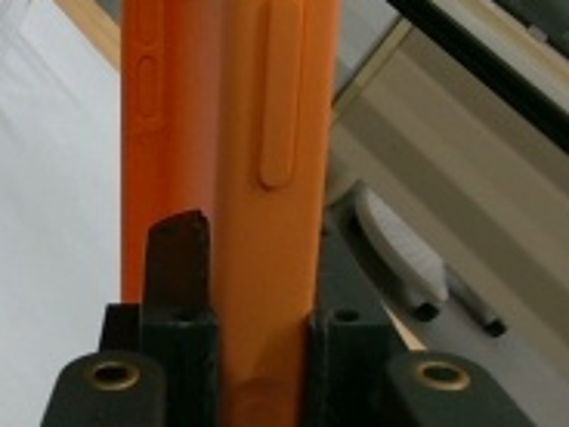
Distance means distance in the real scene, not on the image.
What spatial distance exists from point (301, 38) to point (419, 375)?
37mm

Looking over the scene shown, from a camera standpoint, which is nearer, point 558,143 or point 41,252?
point 41,252

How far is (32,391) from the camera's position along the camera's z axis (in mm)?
235

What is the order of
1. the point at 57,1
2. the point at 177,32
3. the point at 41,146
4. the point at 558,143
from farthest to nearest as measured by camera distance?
the point at 558,143 > the point at 57,1 > the point at 41,146 > the point at 177,32

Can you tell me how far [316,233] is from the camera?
0.247 feet

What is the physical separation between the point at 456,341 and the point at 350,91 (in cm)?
86.3

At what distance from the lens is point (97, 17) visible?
0.556 meters

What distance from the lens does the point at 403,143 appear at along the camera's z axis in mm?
1502

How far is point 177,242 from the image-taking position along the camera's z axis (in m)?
0.096

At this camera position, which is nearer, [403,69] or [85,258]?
[85,258]

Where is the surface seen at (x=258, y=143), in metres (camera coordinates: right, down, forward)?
(-0.003, -0.007, 0.070)

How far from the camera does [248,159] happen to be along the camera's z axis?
7.1 cm

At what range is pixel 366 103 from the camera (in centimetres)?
152.4

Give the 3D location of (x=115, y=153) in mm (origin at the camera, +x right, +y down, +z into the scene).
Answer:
(-102, -36, 395)

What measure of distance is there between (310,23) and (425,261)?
1982mm

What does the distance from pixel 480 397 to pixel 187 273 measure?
0.037 metres

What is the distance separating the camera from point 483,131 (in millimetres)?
1417

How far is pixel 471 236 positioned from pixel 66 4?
111.9cm

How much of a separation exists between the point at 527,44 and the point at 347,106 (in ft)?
1.251

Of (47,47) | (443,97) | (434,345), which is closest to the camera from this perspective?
(47,47)

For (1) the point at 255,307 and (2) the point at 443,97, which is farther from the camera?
(2) the point at 443,97

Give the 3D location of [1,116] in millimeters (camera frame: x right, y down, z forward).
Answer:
(-152, -53, 344)

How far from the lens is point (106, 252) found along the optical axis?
319 millimetres
